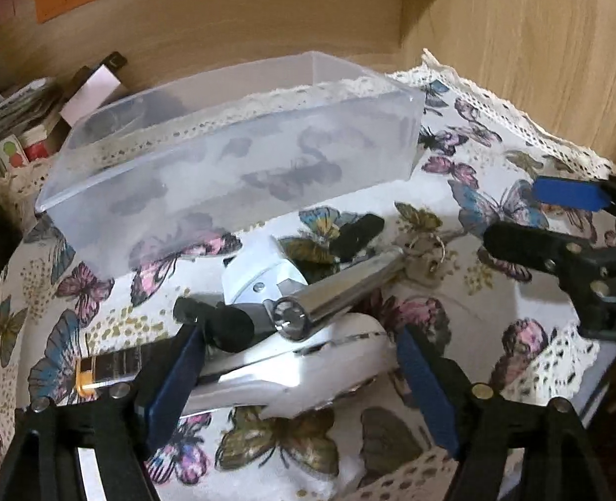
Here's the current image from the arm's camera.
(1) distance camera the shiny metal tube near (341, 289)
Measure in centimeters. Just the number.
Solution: 11.5
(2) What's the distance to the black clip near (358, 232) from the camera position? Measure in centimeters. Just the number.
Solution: 19.7
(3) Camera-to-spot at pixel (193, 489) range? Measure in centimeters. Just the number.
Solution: 9.6
